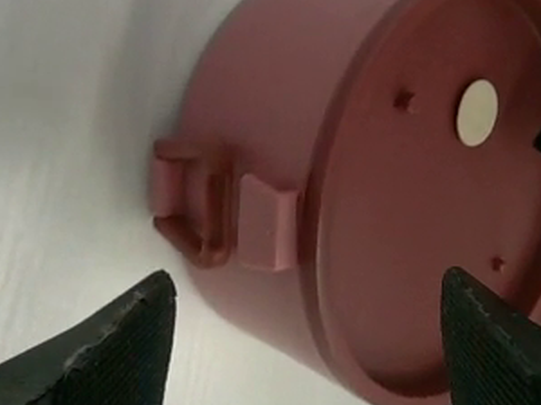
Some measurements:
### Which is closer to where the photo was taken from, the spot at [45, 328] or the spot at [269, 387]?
I'd say the spot at [45, 328].

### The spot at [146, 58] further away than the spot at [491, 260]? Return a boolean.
false

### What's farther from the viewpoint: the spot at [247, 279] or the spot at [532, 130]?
It would be the spot at [532, 130].

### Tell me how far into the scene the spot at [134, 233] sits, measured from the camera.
8.8 inches or so.

